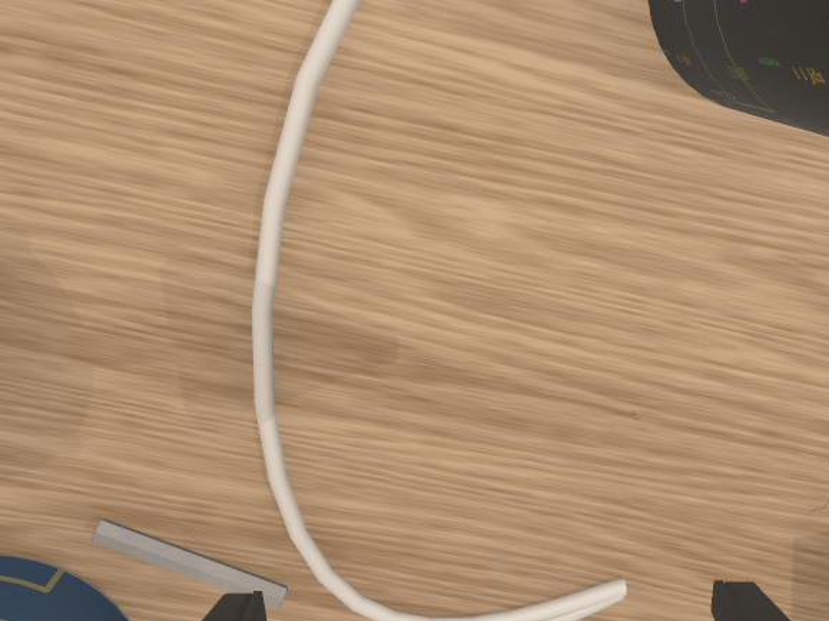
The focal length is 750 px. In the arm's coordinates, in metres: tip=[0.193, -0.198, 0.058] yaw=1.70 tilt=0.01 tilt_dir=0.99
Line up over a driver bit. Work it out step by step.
Driver bit: pixel (186, 561)
Where the gripper would land: (475, 355)
Gap right in the image ≈ -0.096 m
Gap up in the image ≈ -0.067 m
Image right, in the arm's axes = (cos(yaw), sin(yaw)) = (cos(1.70), sin(1.70)) = (-0.129, 0.992)
Image up, in the arm's axes = (-sin(yaw), cos(yaw)) = (-0.992, -0.129)
Move = gap right * image right + gap up * image up = -0.096 * (-0.129, 0.992) + (-0.067) * (-0.992, -0.129) = (0.079, -0.087) m
Target = tip + move = (0.193, -0.198) + (0.079, -0.087) = (0.272, -0.285) m
Distance to move = sqrt(0.079^2 + (-0.087)^2) = 0.118 m
Lined up to begin with (within 0.02 m)? 0.118 >= 0.02, so no
